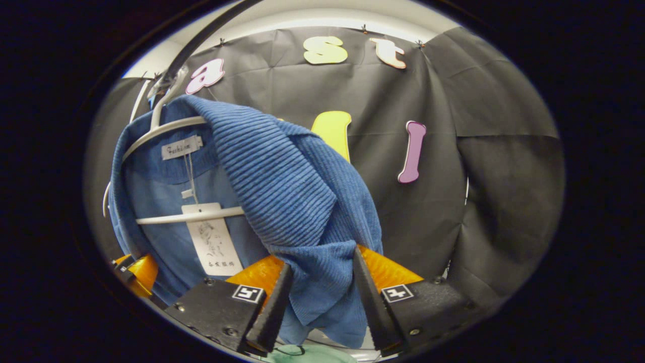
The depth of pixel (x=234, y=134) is 8.2 centimetres.
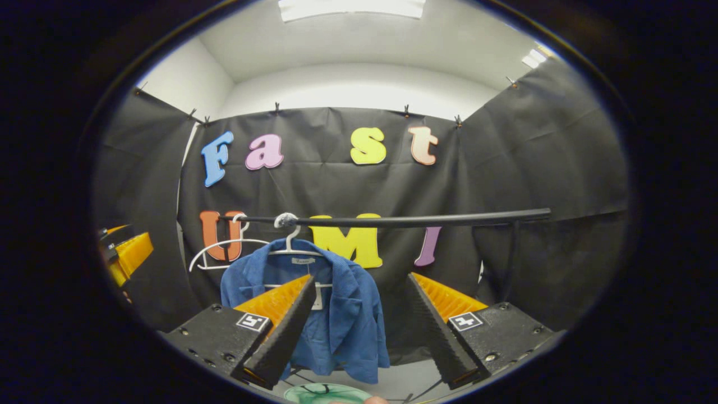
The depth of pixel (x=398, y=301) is 86.9 centimetres.
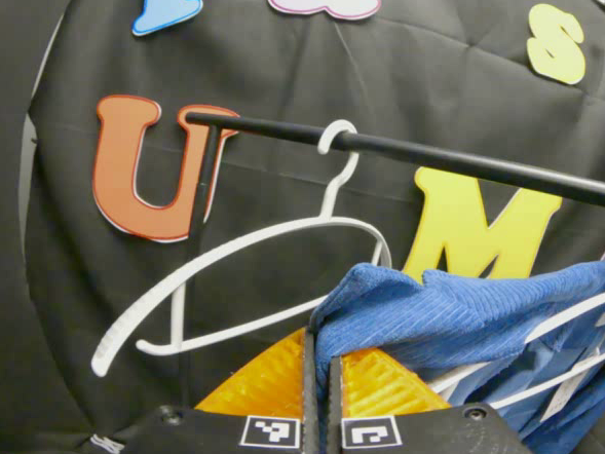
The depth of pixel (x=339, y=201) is 53.7 centimetres.
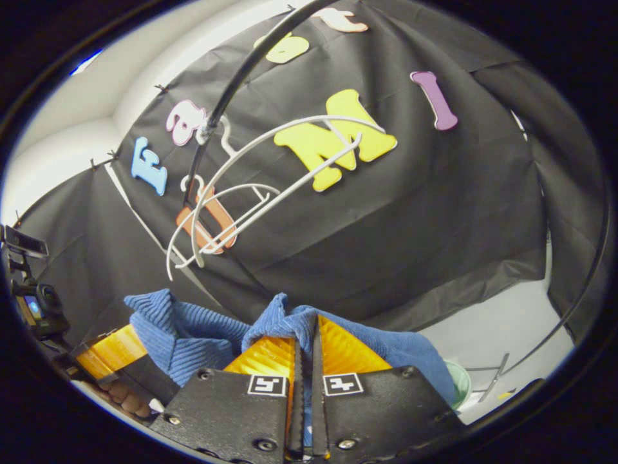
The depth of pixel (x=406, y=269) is 84.0 centimetres.
